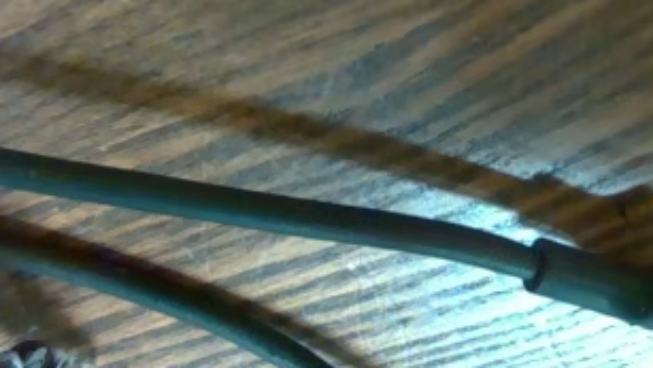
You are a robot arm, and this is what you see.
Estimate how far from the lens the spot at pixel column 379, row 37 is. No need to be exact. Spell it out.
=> Seven centimetres.
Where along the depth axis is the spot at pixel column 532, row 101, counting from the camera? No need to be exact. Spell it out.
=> Seven centimetres.
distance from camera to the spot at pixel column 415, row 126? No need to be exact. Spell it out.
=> Eight centimetres.
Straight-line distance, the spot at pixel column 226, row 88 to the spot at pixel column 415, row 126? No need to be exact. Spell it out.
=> Two centimetres.
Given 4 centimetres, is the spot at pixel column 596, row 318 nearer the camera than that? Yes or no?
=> No.
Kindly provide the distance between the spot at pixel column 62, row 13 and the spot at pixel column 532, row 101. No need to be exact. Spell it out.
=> Five centimetres.
